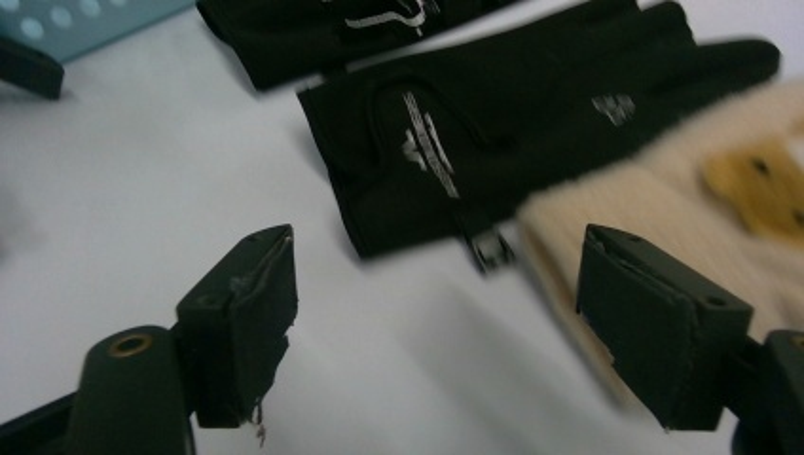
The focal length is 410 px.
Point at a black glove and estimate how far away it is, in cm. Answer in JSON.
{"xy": [454, 127], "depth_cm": 17.1}
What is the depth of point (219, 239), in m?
0.167
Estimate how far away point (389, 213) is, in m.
0.156
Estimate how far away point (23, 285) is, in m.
0.160
